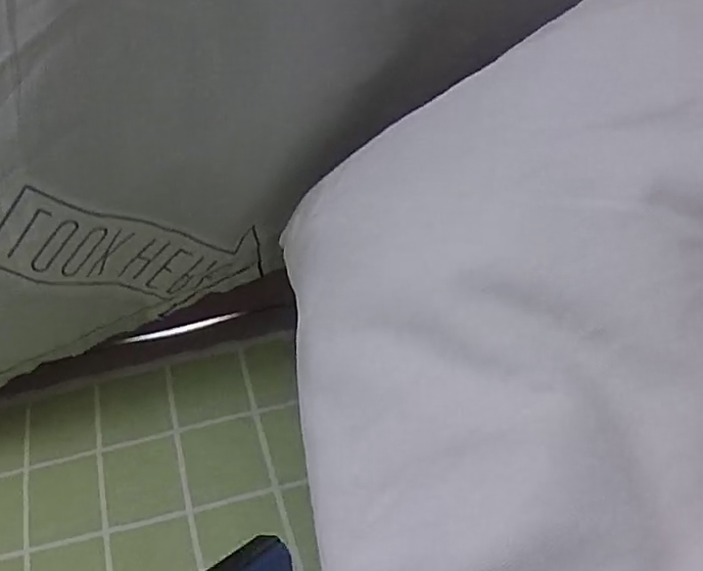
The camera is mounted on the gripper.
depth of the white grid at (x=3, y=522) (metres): 0.303
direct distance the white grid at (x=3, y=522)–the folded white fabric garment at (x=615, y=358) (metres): 0.267
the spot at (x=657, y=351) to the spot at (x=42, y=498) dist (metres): 0.264
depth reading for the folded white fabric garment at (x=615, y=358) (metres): 0.182
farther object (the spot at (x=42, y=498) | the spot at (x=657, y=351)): spot at (x=42, y=498)
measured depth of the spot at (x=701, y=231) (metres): 0.189
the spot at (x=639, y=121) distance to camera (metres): 0.208
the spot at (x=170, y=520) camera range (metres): 0.299
